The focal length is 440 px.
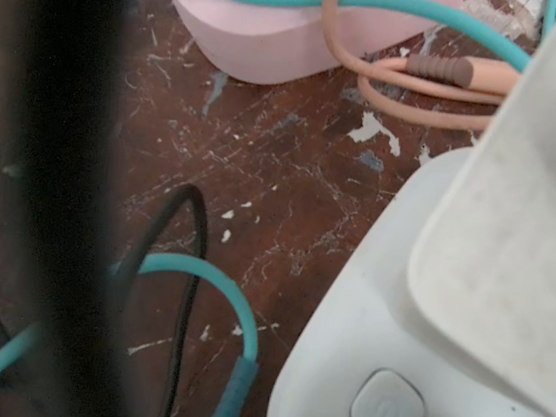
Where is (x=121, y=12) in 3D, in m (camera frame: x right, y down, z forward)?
(-0.047, -0.058, 0.160)

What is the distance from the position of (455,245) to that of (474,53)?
0.120m

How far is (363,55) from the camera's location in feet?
0.468

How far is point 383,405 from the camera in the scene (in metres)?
0.093

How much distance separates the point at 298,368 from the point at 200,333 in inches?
1.78

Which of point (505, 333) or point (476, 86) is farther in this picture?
point (476, 86)

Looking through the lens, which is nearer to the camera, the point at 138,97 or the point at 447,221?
the point at 447,221

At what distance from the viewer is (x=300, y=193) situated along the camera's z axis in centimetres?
14.0

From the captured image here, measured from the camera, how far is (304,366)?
0.099m

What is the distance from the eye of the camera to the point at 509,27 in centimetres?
14.2

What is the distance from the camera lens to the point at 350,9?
0.119 meters

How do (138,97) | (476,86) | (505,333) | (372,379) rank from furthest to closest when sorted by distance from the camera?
1. (138,97)
2. (476,86)
3. (372,379)
4. (505,333)

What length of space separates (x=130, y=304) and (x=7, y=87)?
7.4 cm

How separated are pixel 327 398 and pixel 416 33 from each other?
0.357 ft

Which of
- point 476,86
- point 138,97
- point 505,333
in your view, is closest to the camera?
point 505,333

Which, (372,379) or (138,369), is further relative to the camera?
(138,369)

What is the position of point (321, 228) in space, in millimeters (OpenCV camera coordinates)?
(14, 6, 137)

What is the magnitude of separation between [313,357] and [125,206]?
7.8 cm

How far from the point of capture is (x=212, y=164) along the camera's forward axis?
14.6 cm

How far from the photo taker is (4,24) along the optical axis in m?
0.164

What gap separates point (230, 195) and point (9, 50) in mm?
81

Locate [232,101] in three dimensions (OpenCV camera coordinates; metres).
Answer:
(-0.013, -0.031, 0.149)

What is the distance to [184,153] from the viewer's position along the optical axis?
14.7 centimetres
